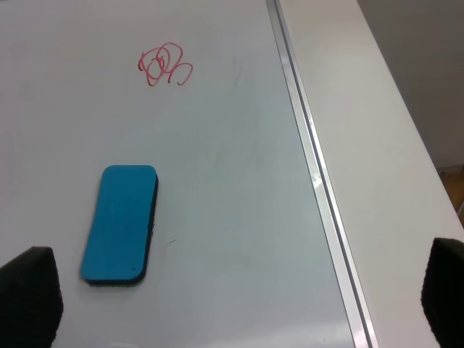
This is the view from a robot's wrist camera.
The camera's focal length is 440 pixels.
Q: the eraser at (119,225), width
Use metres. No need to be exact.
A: 0.06 metres
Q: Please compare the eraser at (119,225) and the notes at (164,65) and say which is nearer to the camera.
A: the eraser
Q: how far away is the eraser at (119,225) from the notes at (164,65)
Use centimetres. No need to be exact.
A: 25 centimetres
